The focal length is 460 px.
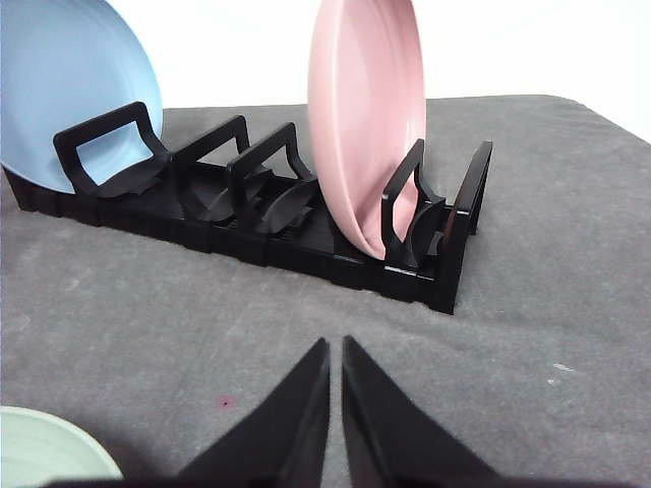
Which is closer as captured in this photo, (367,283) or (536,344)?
(536,344)

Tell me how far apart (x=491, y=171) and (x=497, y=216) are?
0.318 feet

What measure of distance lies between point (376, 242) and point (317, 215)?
0.10 metres

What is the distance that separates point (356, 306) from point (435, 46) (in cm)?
50.6

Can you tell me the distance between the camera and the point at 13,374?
26.7 centimetres

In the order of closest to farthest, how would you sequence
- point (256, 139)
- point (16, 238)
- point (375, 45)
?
1. point (375, 45)
2. point (16, 238)
3. point (256, 139)

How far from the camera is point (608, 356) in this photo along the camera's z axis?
0.908 ft

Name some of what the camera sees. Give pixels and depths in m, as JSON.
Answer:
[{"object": "pink plate", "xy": [366, 116], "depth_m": 0.351}, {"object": "black rack", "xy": [306, 229], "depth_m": 0.383}, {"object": "blue plate", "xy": [71, 92], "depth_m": 0.431}]

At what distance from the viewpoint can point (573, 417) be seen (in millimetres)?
242

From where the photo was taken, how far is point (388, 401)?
89mm

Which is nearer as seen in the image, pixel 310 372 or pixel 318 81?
pixel 310 372

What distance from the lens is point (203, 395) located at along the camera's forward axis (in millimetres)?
254

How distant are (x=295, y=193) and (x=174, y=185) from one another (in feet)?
0.33

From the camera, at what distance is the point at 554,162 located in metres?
0.52

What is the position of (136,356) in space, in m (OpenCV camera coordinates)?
(-0.119, 0.069, 0.279)

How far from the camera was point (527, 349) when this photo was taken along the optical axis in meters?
0.28

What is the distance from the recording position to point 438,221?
14.79 inches

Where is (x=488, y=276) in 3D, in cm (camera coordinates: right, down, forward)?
(11.5, 2.5, 34.3)
